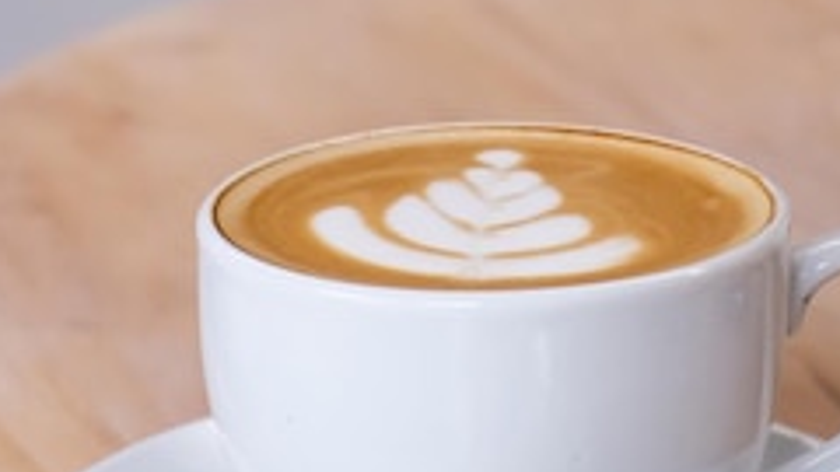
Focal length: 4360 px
### Tell me the distance between the camera and the ceramic cup near (516, 382). A rough figure will do.
about 68 centimetres

### Tell me the distance between the camera and the cup rim. A rough figure will do.
about 69 centimetres

### Tell me the distance between the camera and pixel (82, 305). A rough figure will do.
about 89 centimetres

### Tell me the distance between the camera and pixel (376, 263). A rough figure will do.
about 70 centimetres

### Tell me the distance between the camera and pixel (29, 152). A rough figure will do.
about 100 centimetres

### Tell me the distance between the camera and pixel (201, 99). A rough figure will do.
about 104 centimetres

### If I drew a straight line from pixel (29, 152) to the ceramic cup near (516, 382), how long would it be? A rough figure will do.
about 34 centimetres

### Give an estimate of the distance between the cup rim near (498, 291) and pixel (376, 263). A rough figure will do.
about 3 centimetres

